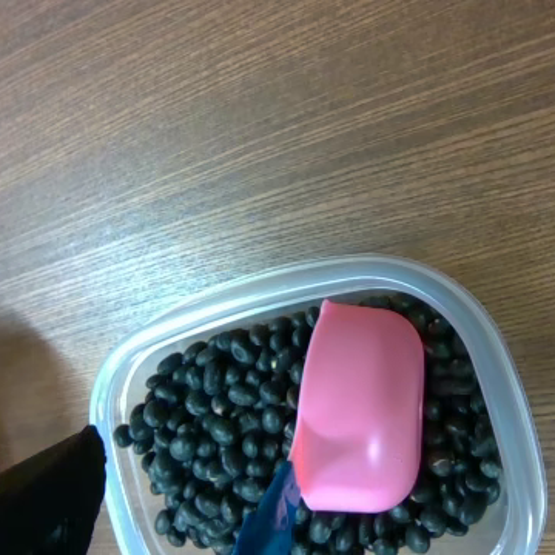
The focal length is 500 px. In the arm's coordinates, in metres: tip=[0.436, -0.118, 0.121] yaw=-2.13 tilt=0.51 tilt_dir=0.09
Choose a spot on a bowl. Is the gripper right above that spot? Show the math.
Bowl: pixel (265, 295)
Where the gripper would land: (422, 372)
Offset right in the image ≈ -0.053 m
Offset up in the image ≈ 0.025 m
Image right, in the arm's axes = (cos(yaw), sin(yaw)) = (cos(-2.13), sin(-2.13)) = (-0.531, -0.848)
Image up, in the arm's axes = (-sin(yaw), cos(yaw)) = (0.848, -0.531)
Move = offset right × image right + offset up × image up = -0.053 × (-0.531, -0.848) + 0.025 × (0.848, -0.531) = (0.049, 0.032) m
New position = tip + move = (0.436, -0.118) + (0.049, 0.032) = (0.485, -0.086) m
Length of the move = √(0.049² + 0.032²) = 0.059 m
Lined up (within 0.02 m)? 0.059 ≥ 0.02, so no
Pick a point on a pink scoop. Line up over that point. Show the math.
Pink scoop: pixel (358, 430)
Where the gripper would land: (422, 372)
Offset right in the image ≈ -0.016 m
Offset up in the image ≈ -0.016 m
Image right, in the arm's axes = (cos(yaw), sin(yaw)) = (cos(-2.13), sin(-2.13)) = (-0.531, -0.848)
Image up, in the arm's axes = (-sin(yaw), cos(yaw)) = (0.848, -0.531)
Move = offset right × image right + offset up × image up = -0.016 × (-0.531, -0.848) + (-0.016) × (0.848, -0.531) = (-0.005, 0.022) m
New position = tip + move = (0.436, -0.118) + (-0.005, 0.022) = (0.431, -0.096) m
Length of the move = √((-0.005)² + 0.022²) = 0.023 m
Lined up to begin with (within 0.02 m)? 0.023 ≥ 0.02, so no
